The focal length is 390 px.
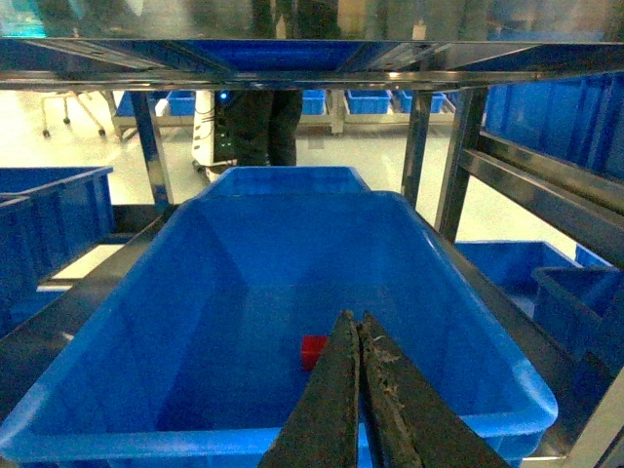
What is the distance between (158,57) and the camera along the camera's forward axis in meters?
0.344

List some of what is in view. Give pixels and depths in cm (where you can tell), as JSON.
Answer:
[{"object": "red block", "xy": [312, 349], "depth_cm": 48.1}, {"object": "blue box", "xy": [196, 293]}]

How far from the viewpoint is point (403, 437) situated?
0.064 metres

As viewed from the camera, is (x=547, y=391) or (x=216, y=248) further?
(x=216, y=248)

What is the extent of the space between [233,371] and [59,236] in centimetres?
56.8

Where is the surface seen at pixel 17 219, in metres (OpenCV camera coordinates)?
(-0.508, -0.041, 0.665)

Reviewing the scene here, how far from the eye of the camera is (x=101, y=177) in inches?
38.53

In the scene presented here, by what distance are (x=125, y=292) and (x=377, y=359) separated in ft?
1.079

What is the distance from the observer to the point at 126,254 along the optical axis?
72.9cm

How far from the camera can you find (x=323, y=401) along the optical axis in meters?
0.070

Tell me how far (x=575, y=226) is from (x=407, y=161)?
50.5 centimetres

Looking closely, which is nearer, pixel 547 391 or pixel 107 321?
pixel 547 391

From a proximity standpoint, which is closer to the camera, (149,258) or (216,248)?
(149,258)

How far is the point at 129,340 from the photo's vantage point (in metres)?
0.346

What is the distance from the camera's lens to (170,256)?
464mm

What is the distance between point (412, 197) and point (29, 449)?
0.942m

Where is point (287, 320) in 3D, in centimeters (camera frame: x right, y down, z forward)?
(-4.4, 11.5, 58.7)

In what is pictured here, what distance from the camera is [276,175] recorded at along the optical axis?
1.028 m
